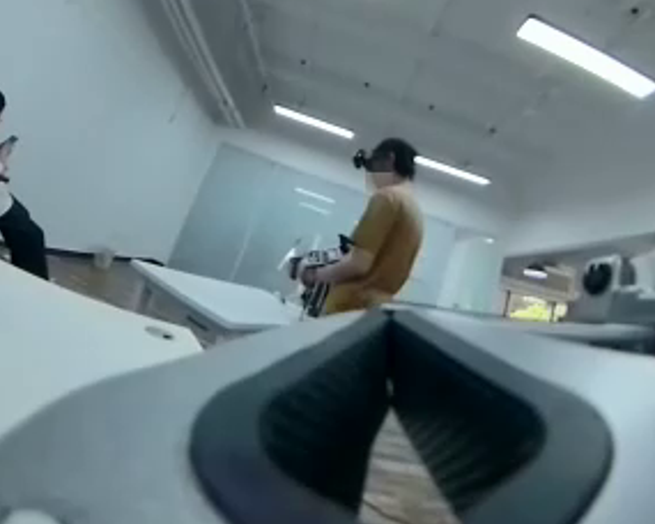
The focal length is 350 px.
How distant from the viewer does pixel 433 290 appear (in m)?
5.145

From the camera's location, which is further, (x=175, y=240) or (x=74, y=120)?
(x=175, y=240)

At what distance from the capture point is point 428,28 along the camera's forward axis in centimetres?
275.1

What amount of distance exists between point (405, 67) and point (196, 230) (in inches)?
146.37

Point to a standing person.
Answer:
[384,226]

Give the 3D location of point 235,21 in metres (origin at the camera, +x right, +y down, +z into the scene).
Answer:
(-1.174, -2.669, 3.326)

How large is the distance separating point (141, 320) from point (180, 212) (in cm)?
481.9

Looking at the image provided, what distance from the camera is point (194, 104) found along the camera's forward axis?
4255 millimetres

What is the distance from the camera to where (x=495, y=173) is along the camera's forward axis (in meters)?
5.086

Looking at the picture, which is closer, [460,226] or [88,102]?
[88,102]

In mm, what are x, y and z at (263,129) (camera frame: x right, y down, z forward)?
(-1049, -1995, 5126)

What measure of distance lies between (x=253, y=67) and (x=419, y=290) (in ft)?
13.187

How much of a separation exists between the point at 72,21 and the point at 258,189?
3.316m

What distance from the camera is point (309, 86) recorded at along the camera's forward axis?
4.537 metres

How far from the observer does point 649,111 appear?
254.9 centimetres

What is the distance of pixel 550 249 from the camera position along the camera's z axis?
419.2 centimetres

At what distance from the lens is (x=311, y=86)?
14.833ft

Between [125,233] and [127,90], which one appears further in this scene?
[125,233]
